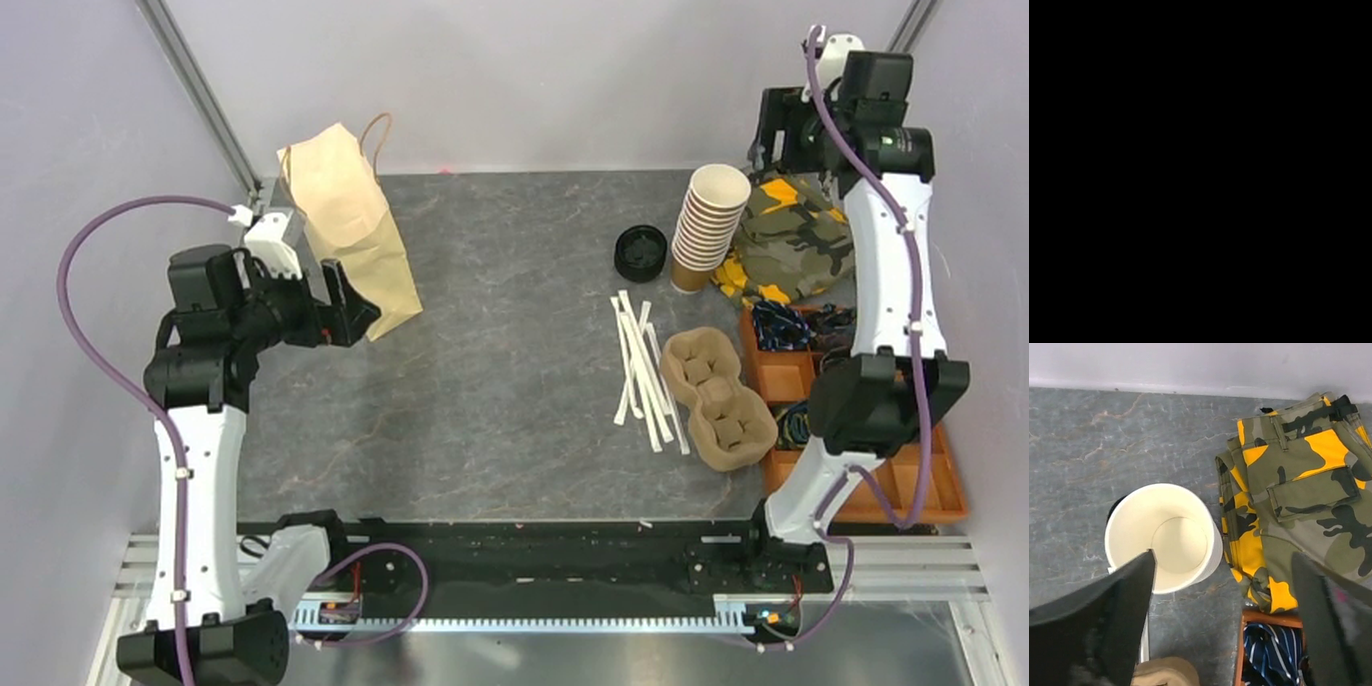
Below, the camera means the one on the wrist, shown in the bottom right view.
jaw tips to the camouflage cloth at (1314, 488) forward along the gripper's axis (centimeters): 23.1
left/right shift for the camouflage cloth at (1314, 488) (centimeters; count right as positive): 13.8
